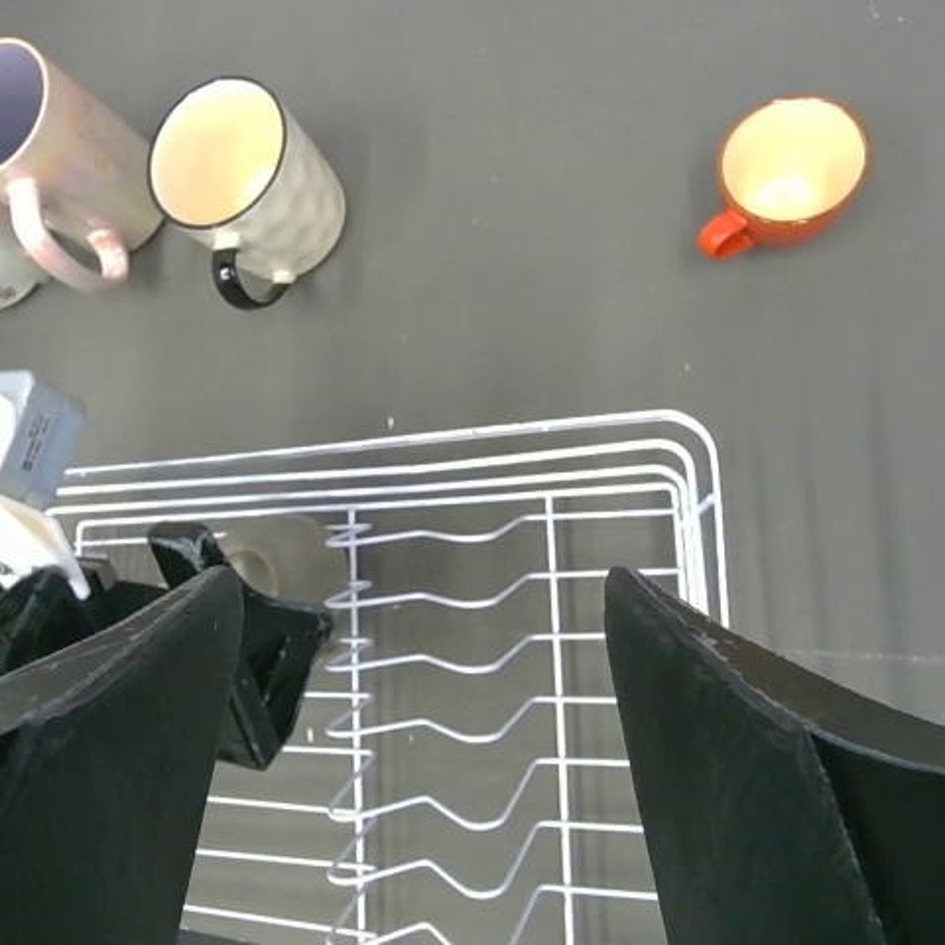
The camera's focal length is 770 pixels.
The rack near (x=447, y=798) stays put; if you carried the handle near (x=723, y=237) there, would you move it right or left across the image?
left
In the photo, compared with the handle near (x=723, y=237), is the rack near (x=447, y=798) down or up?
down
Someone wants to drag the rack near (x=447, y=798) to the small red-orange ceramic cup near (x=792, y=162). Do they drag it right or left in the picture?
right
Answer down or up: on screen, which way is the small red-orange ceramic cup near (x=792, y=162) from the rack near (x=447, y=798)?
up
